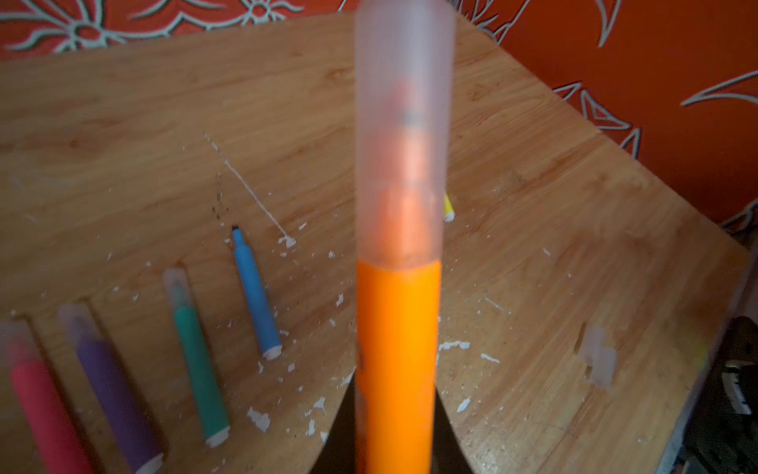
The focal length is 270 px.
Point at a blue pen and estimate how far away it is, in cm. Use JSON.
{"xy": [269, 343], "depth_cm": 21.5}
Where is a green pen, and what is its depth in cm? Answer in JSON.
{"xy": [206, 392], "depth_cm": 19.3}
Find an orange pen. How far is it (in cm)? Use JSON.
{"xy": [404, 30], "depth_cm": 3.5}
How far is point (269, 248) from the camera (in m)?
0.263
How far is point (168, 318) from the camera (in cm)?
22.1
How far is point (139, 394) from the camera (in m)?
0.195
